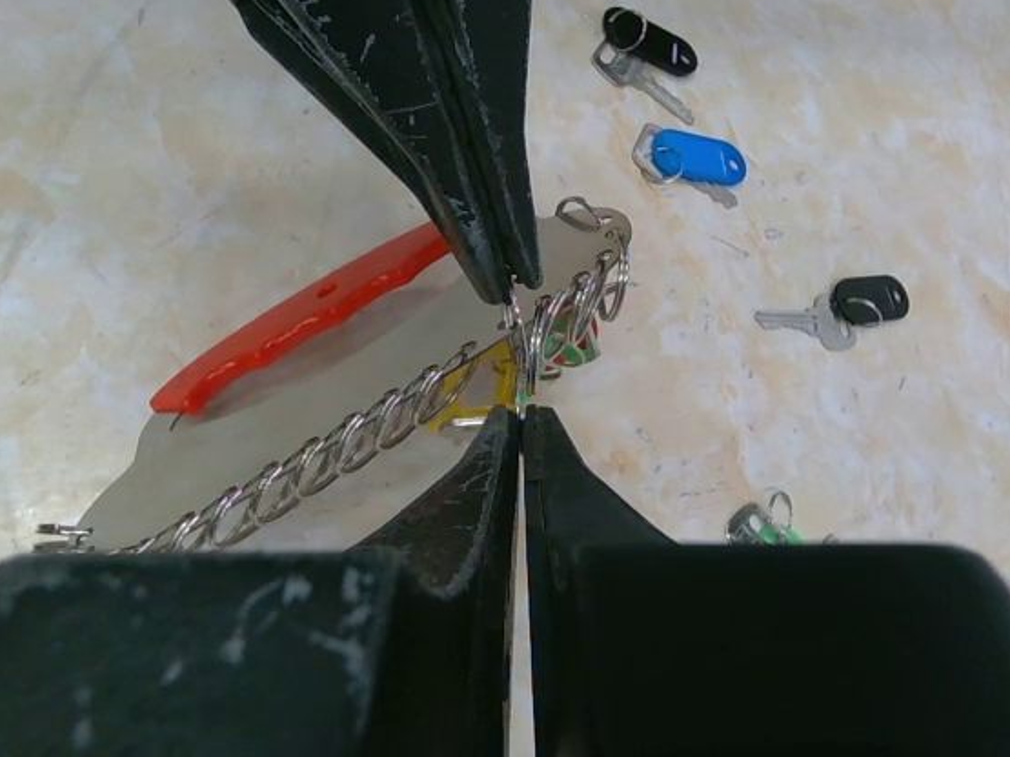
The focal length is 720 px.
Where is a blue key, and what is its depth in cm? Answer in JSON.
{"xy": [681, 155], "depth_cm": 30.2}
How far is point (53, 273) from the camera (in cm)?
20.7
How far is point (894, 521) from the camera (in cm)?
30.2
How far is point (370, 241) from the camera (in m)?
0.246
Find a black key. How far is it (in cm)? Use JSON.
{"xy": [628, 30], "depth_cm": 30.9}
